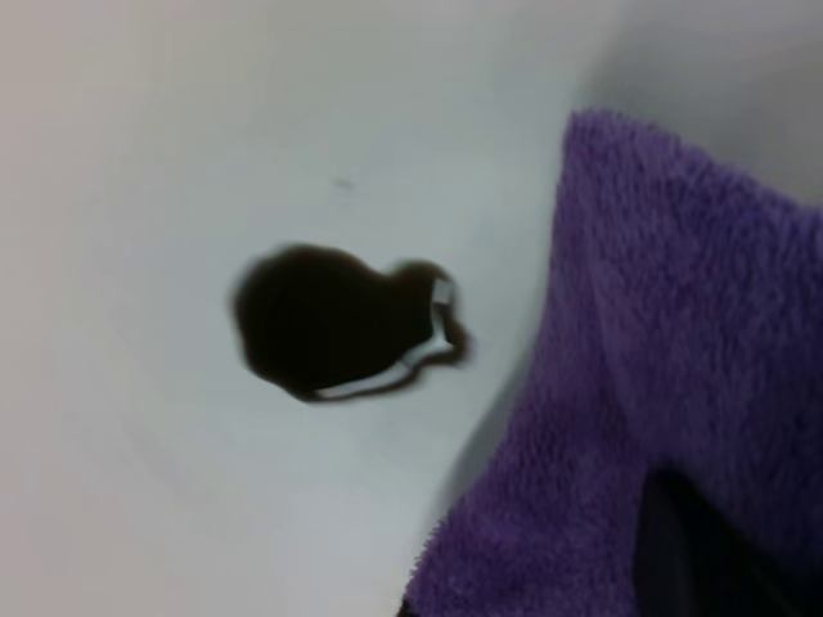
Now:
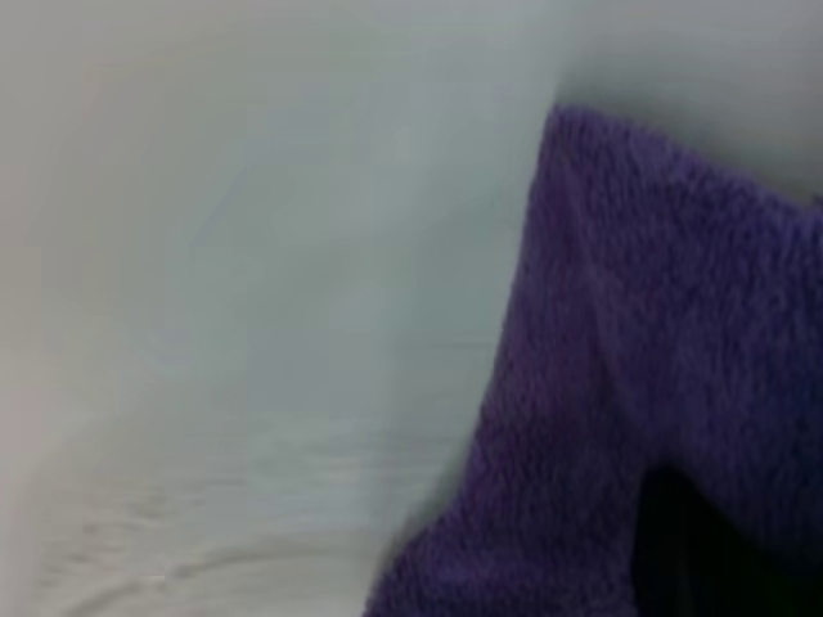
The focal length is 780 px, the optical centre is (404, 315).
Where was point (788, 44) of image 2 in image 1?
out of view
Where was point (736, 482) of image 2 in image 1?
moved
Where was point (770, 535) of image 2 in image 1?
on the gripper
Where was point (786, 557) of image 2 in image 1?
on the gripper
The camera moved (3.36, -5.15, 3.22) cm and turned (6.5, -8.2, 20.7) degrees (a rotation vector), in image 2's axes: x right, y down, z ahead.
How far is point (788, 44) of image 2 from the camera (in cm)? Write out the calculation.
Same point in image 1: out of view, so can't triangulate
Depth by eye ≈ 11.1 cm
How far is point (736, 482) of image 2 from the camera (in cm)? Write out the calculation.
Same point in image 1: it moved, so can't triangulate
Depth by eye ≈ 11.8 cm
